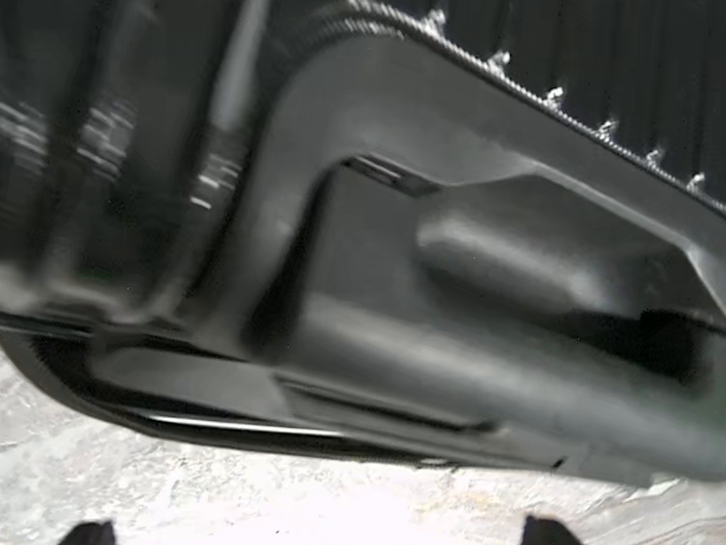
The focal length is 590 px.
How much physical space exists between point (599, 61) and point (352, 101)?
0.217 feet

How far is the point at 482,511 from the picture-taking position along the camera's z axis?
38.3 centimetres

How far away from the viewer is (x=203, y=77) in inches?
3.70

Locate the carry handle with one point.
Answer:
[516,270]

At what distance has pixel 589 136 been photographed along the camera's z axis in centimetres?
13.4

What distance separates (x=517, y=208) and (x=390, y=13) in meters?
0.048

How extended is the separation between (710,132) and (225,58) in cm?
12.6

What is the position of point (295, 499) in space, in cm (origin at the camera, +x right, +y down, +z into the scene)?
(-3.8, 11.3, 32.8)

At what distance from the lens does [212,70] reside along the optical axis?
0.311ft

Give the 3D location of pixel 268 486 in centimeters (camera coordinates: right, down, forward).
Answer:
(-5.1, 10.5, 32.0)

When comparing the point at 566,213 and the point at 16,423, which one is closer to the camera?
the point at 566,213

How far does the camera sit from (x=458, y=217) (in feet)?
0.406

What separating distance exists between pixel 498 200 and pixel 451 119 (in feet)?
0.074

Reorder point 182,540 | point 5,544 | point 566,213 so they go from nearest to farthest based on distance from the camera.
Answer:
1. point 566,213
2. point 5,544
3. point 182,540

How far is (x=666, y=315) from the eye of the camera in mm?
155

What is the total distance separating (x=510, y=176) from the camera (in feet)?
0.406

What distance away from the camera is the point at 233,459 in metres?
0.312

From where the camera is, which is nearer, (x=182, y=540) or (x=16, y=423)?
(x=16, y=423)
